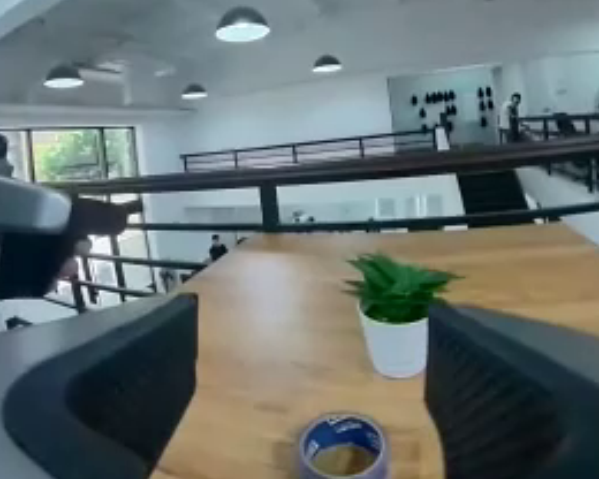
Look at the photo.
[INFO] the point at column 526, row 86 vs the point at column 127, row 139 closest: the point at column 526, row 86
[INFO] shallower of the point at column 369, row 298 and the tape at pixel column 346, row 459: the tape at pixel column 346, row 459
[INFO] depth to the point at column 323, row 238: 114 centimeters
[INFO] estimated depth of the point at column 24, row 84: 430 centimeters
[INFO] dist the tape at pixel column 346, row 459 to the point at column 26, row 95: 639 centimeters
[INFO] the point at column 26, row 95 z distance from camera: 437 centimeters
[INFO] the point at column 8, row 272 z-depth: 21 centimeters
